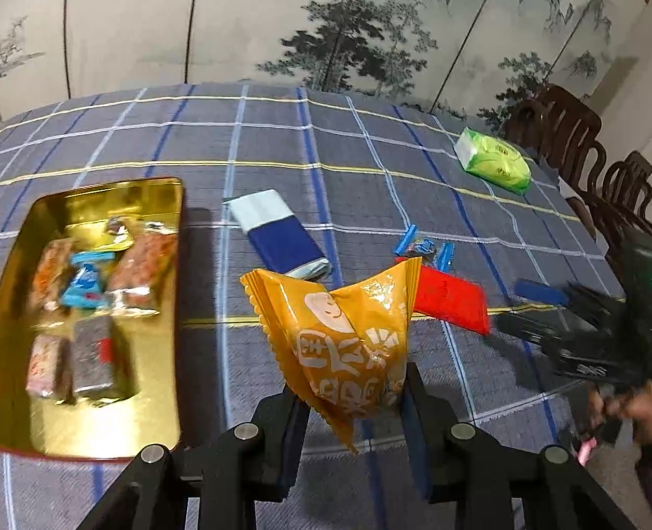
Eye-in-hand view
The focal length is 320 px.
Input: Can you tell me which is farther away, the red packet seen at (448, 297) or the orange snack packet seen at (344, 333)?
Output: The red packet
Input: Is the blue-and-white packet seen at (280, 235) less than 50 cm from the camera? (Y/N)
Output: Y
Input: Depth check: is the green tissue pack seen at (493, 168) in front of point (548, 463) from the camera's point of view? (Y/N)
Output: N
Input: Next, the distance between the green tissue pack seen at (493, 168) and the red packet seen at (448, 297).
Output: Approximately 32.2 cm
